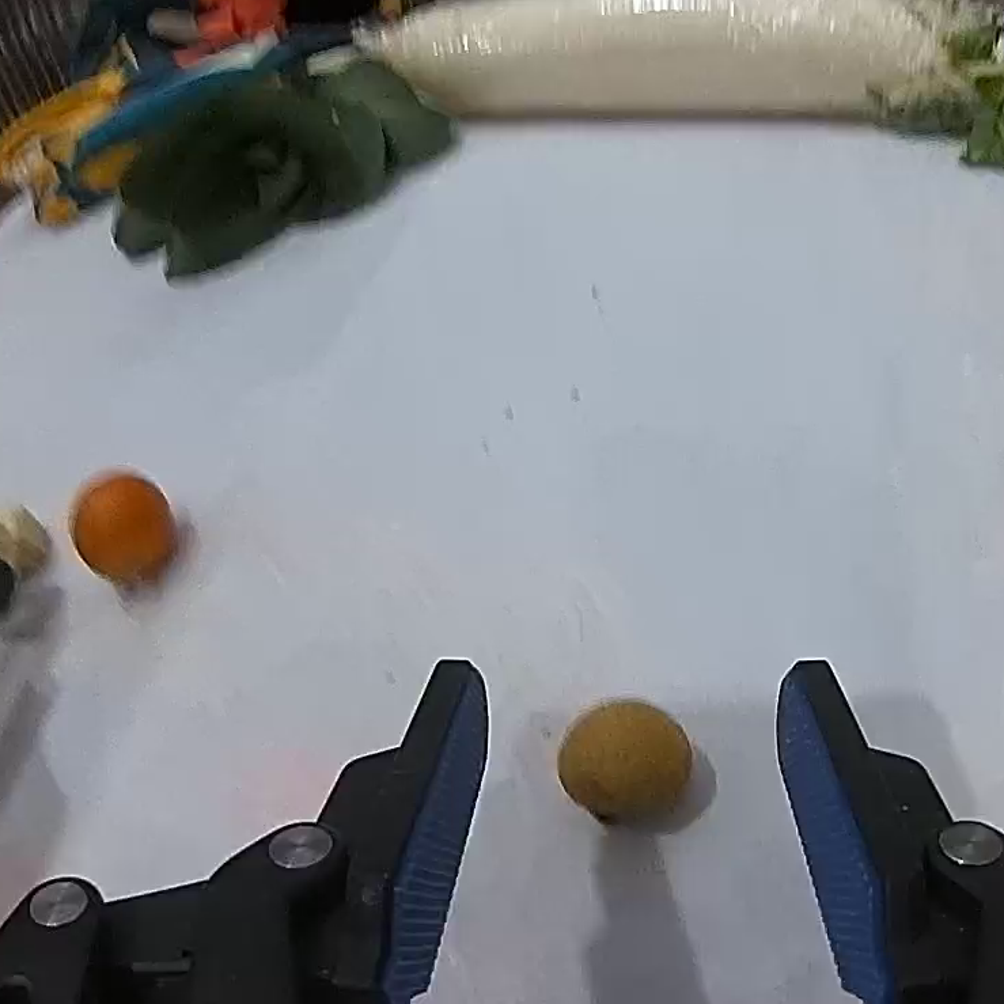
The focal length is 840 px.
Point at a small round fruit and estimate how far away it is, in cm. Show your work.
Location: (622, 757)
Opposite edges: (557, 760), (692, 760)
Apparent span = 692 − 557 = 135 px
Actual span ≈ 2.6 cm
Distance from the camera = focal length × actual span ÷ apparent span = 840 × 2.6 ÷ 135 = 16.2 cm
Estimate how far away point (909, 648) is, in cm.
17.3
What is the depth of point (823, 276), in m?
0.265
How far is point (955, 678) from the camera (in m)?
0.166
